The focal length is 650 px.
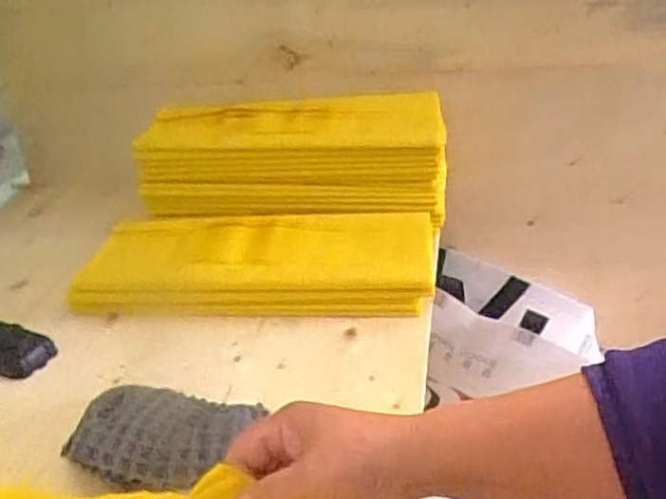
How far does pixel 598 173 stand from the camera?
88.8 cm

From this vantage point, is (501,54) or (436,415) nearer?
(436,415)

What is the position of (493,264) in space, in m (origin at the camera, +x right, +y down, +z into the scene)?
(0.238, 0.022, 0.967)

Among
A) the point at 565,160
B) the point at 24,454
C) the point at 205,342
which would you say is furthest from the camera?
the point at 565,160

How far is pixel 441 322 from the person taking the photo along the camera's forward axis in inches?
35.51

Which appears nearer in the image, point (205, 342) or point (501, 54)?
point (205, 342)

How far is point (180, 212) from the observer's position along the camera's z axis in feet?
2.698

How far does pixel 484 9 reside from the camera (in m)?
0.832

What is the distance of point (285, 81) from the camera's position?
3.093ft

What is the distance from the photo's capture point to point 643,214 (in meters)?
0.910

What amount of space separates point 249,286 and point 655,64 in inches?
22.36

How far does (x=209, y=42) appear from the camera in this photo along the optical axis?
97.6 cm

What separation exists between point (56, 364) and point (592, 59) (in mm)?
732

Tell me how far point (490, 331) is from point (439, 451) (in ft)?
1.803

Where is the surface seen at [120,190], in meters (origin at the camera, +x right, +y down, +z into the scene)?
(-0.315, -0.088, 0.970)

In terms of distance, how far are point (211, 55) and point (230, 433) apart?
66.9 cm

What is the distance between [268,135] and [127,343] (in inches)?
11.94

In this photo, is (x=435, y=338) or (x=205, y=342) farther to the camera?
(x=435, y=338)

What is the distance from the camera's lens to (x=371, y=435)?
361 millimetres

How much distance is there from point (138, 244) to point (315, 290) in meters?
0.222

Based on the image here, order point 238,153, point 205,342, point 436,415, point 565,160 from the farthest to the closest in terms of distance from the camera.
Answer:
1. point 565,160
2. point 238,153
3. point 205,342
4. point 436,415

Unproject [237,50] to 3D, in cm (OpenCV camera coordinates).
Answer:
(-14.3, -29.9, 98.1)

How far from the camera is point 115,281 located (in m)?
0.681
